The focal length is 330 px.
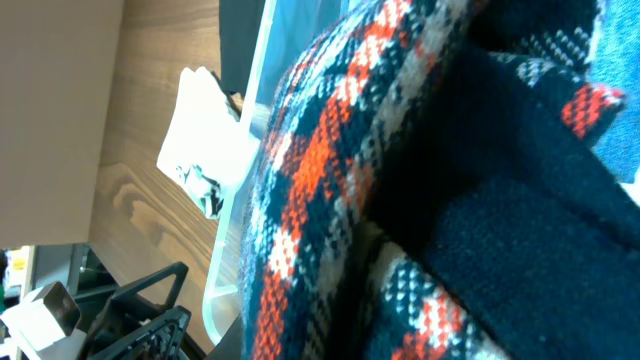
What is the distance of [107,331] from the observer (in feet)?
1.001

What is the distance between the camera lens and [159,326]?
27.0 centimetres

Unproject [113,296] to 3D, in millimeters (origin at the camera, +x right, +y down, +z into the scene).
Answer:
(-219, 126, 345)

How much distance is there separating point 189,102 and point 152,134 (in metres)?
0.168

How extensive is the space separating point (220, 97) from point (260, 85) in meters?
0.235

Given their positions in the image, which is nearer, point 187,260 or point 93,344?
point 93,344

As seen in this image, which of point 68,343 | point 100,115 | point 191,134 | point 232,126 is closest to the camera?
point 68,343

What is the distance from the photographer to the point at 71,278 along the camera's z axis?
210.8cm

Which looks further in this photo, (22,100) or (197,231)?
(22,100)

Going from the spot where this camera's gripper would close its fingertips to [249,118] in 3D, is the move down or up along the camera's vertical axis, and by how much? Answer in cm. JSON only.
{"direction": "up", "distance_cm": 7.7}

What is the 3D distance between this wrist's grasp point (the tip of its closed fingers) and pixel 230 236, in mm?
156

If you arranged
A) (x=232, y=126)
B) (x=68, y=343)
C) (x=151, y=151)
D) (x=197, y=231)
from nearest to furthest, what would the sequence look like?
(x=68, y=343) < (x=232, y=126) < (x=197, y=231) < (x=151, y=151)

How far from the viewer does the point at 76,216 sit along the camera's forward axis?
75.2 centimetres

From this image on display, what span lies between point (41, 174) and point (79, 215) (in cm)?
12.6

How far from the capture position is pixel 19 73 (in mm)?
604

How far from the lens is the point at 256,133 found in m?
0.225

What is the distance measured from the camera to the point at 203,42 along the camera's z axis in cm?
50.2

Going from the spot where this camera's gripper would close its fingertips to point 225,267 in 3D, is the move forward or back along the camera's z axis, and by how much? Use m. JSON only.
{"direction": "forward", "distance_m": 0.148}

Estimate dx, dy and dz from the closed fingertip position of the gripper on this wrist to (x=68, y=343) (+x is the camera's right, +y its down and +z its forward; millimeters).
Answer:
(-215, 108, 183)

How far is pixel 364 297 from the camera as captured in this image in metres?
0.057

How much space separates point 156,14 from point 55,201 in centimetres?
46.6

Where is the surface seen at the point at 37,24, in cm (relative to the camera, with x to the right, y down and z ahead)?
(-52.3, -28.9, 60.2)

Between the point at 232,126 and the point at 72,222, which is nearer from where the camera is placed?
the point at 232,126

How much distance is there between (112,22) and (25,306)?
642 mm

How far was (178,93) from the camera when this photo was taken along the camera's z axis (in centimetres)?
49.0

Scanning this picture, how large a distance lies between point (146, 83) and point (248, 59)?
13.23 inches

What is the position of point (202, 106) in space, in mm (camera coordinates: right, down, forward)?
(-159, -101, 450)
